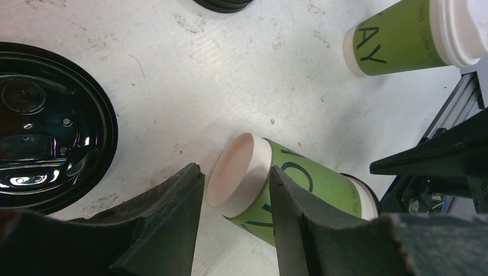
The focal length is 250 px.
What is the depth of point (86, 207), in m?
0.160
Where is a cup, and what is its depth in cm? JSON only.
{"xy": [237, 190], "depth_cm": 15.7}
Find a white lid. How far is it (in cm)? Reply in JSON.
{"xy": [241, 169], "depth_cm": 16.2}
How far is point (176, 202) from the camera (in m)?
0.092
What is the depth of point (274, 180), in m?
0.120
